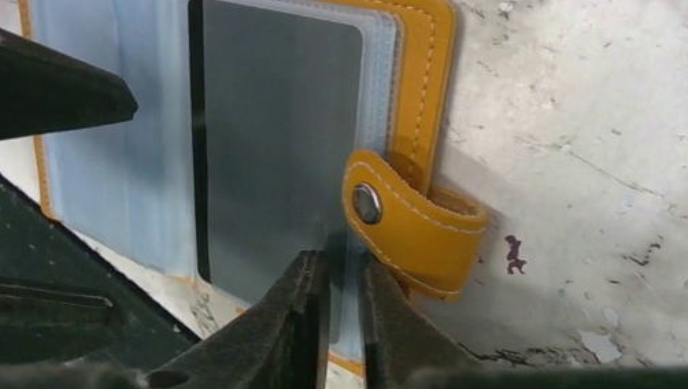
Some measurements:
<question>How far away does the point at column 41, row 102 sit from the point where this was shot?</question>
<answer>Roughly 15.2 centimeters</answer>
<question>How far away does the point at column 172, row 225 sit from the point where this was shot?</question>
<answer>Roughly 19.3 centimeters</answer>
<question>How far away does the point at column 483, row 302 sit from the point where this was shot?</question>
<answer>Roughly 14.0 centimeters</answer>
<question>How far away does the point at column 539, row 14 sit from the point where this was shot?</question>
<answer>Roughly 11.3 centimeters</answer>
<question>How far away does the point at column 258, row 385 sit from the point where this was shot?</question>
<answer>Roughly 6.9 centimeters</answer>
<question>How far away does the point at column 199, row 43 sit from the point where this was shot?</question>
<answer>Roughly 16.1 centimeters</answer>
